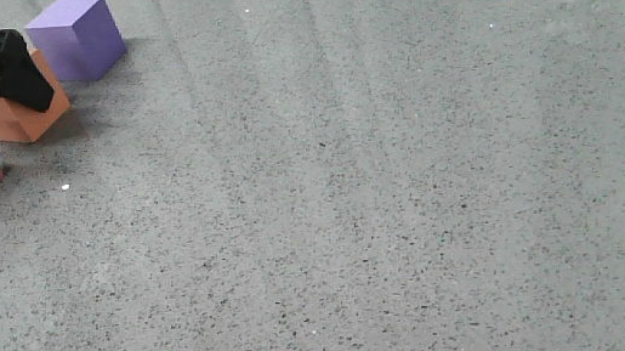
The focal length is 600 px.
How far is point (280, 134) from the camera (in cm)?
47.4
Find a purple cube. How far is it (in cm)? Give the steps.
Location: (77, 35)
Edge pixels: (55, 1), (105, 73)
Apparent size = sqrt((105 - 55)**2 + (73 - 1)**2) = 88 px
Real size ~ 8.6 cm
Depth = focal length * real size / apparent size = 600 * 8.6 / 88 = 58.6 cm
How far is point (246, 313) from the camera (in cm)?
35.5
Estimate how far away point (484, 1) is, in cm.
54.6
